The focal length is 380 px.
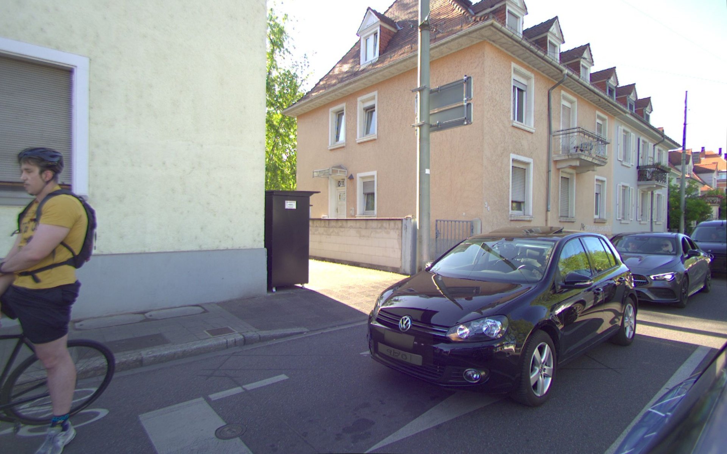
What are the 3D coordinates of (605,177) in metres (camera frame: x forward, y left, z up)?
(19.44, -12.78, 2.24)

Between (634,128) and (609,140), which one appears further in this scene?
(634,128)

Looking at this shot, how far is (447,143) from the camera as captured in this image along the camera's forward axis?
43.3ft

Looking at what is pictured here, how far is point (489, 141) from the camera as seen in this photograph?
12257 millimetres

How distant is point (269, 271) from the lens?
745cm

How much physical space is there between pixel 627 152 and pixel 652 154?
4.53 meters

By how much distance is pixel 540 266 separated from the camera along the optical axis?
4083 millimetres

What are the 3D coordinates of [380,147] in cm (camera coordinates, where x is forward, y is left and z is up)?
(1575, -92, 302)

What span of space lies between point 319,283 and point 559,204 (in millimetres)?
12068

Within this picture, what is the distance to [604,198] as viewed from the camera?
19.7 m

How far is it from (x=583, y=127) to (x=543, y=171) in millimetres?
2184

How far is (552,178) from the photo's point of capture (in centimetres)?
1501

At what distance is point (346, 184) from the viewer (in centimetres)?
1758

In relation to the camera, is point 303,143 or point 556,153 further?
point 303,143

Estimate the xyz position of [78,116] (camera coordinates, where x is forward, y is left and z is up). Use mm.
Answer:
(5358, 3988, 1453)

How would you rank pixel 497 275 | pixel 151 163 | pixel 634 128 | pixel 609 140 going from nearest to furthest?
pixel 497 275 < pixel 151 163 < pixel 609 140 < pixel 634 128

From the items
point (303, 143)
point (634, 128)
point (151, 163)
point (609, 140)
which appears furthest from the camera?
point (634, 128)

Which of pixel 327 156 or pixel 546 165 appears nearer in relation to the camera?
pixel 546 165

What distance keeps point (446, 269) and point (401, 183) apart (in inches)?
408

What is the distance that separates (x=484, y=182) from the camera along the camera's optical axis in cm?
1213

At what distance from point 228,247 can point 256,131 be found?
7.07 ft

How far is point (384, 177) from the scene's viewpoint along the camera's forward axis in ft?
51.2

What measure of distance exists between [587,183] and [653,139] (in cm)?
1192
